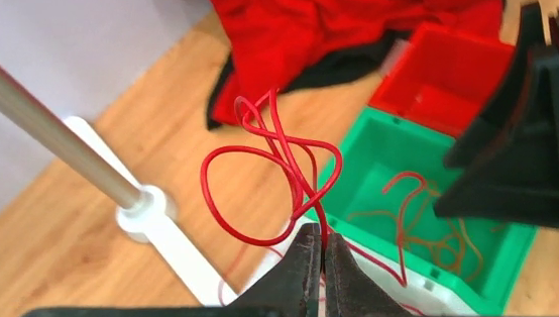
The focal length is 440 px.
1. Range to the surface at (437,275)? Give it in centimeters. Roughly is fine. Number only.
30
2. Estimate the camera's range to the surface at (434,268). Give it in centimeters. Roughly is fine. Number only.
31
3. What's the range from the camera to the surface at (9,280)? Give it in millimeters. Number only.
506
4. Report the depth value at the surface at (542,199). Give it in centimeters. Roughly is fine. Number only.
23
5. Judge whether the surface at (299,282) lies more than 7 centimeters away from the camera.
yes
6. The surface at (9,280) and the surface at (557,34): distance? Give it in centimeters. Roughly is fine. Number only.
56
